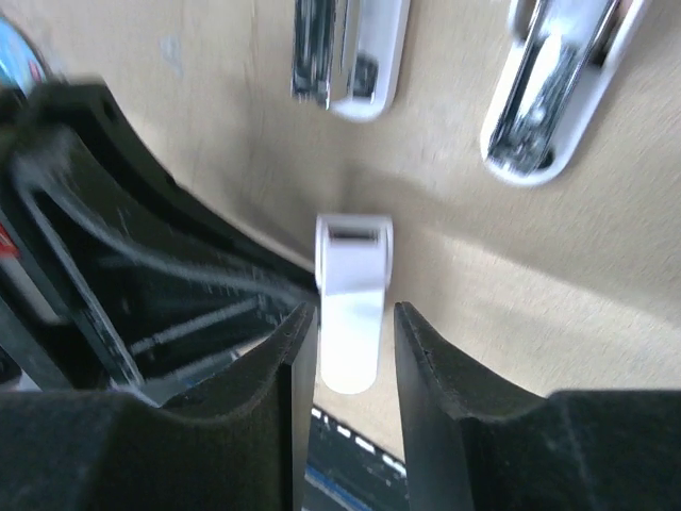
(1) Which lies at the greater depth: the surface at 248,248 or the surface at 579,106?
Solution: The surface at 248,248
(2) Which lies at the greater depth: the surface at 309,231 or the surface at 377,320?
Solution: The surface at 309,231
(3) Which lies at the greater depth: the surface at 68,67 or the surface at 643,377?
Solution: The surface at 68,67
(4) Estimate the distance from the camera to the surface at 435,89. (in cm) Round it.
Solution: Approx. 15 cm
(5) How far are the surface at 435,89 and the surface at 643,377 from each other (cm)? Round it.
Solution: Approx. 12 cm
